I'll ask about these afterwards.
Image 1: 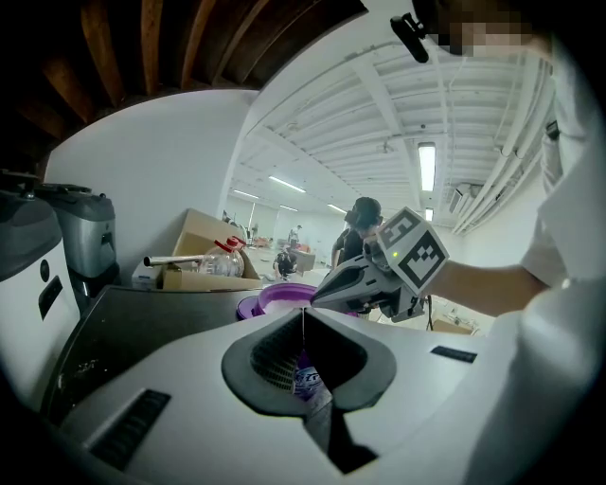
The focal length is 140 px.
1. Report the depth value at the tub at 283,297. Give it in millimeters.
The depth of the tub at 283,297 is 282 mm.
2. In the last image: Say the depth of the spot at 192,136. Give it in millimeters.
The distance from the camera to the spot at 192,136 comes out to 881 mm.
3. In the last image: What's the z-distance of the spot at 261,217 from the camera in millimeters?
Along the camera's viewing axis, the spot at 261,217 is 4738 mm out.
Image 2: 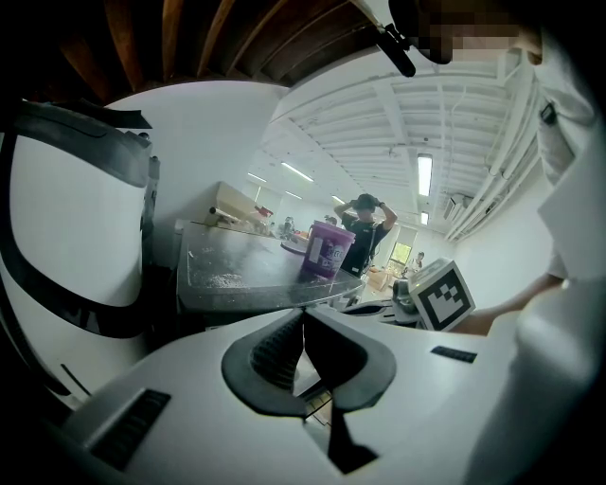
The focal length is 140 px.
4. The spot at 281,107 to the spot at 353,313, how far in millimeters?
As the crow flies, the spot at 281,107 to the spot at 353,313 is 2334 mm.
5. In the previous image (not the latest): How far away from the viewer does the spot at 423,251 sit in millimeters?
Looking through the camera, the spot at 423,251 is about 126 mm away.
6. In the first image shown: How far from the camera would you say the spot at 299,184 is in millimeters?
Relative to the camera, the spot at 299,184 sits at a depth of 4047 mm.
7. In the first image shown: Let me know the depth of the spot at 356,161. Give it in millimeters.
In camera coordinates, the spot at 356,161 has a depth of 2424 mm.
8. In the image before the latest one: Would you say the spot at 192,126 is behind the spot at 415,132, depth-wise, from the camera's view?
no
